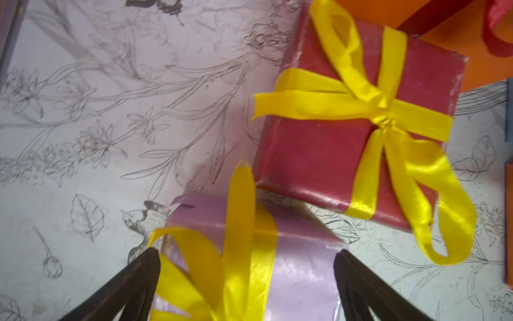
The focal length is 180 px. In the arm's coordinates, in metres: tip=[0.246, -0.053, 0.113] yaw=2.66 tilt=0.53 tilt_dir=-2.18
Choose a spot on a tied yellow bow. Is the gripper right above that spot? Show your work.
Tied yellow bow: pixel (385, 116)
Where the gripper would land: (245, 241)
Offset right in the image ≈ 0.095 m
Offset up in the image ≈ 0.078 m
Image right, in the arm's axes = (cos(yaw), sin(yaw)) = (cos(2.66), sin(2.66)) = (-0.886, 0.463)
Image up, in the arm's axes = (-sin(yaw), cos(yaw)) = (-0.463, -0.886)
Move = offset right * image right + offset up * image up = 0.095 * (-0.886, 0.463) + 0.078 * (-0.463, -0.886) = (-0.120, -0.025) m
Goal = tip + move = (0.246, -0.053) + (-0.120, -0.025) = (0.126, -0.078) m
Distance to move = sqrt((-0.120)^2 + (-0.025)^2) = 0.123 m
Lined up (within 0.02 m)? 0.123 >= 0.02, so no
